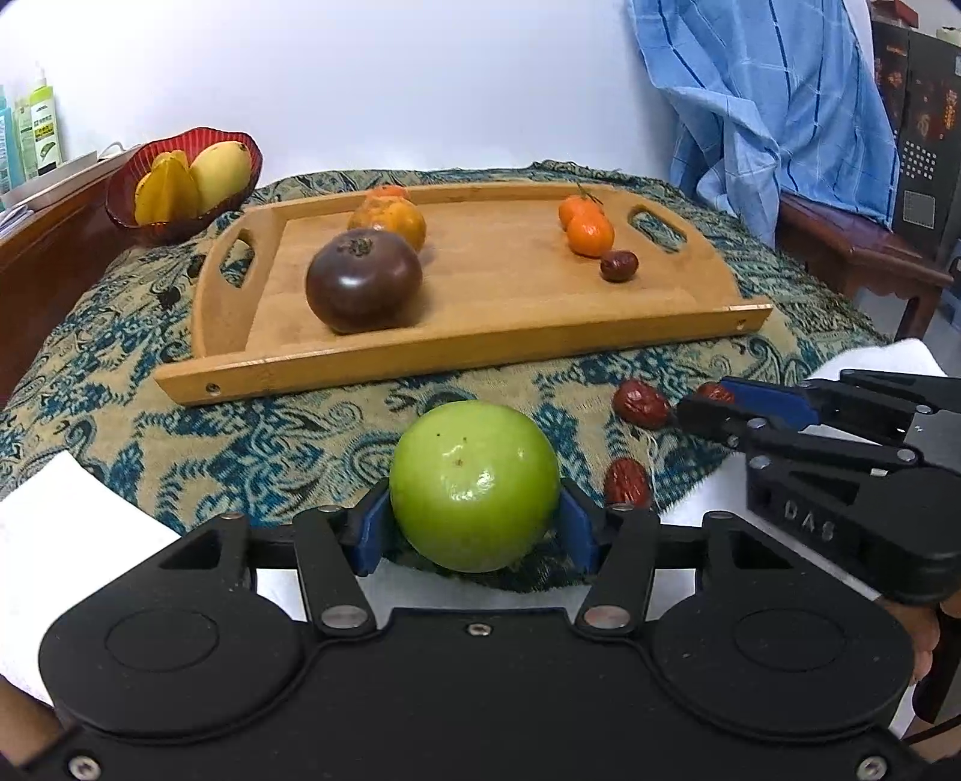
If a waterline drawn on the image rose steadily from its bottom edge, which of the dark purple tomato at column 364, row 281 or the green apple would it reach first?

The green apple

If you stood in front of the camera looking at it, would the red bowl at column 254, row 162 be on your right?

Yes

